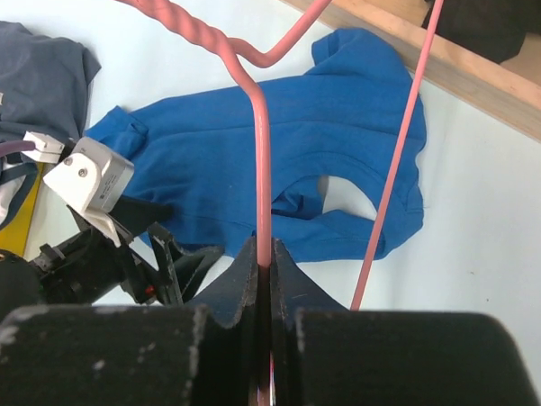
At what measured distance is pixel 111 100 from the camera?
51.3 cm

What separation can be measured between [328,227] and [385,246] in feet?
0.186

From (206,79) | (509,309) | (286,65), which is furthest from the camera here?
(206,79)

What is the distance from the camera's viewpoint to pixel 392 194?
32.2 centimetres

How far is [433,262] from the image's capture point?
0.327 meters

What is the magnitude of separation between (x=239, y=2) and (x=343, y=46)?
185mm

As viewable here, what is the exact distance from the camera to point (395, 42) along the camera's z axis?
0.331 meters

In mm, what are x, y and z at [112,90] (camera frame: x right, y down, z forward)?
(-232, -166, 514)

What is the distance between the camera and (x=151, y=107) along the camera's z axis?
0.462 m

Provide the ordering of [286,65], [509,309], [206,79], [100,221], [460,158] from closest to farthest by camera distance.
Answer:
1. [100,221]
2. [509,309]
3. [460,158]
4. [286,65]
5. [206,79]

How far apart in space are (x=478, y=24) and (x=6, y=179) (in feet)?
1.902

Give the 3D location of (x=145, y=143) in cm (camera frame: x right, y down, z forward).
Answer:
(-16.2, -7.7, 45.3)

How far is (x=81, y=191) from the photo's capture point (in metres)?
0.234

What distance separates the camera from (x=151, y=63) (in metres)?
0.494

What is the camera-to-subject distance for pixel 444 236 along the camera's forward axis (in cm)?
32.7

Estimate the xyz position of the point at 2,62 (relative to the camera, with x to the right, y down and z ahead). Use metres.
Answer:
(-0.394, -0.206, 0.509)

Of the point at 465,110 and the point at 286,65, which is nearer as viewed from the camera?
the point at 465,110

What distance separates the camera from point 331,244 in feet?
1.136

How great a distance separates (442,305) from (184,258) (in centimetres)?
23.7

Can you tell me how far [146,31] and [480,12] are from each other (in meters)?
0.424

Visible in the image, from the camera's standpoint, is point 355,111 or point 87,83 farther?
point 87,83

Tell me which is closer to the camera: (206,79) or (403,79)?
(403,79)

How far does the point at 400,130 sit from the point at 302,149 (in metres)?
0.094
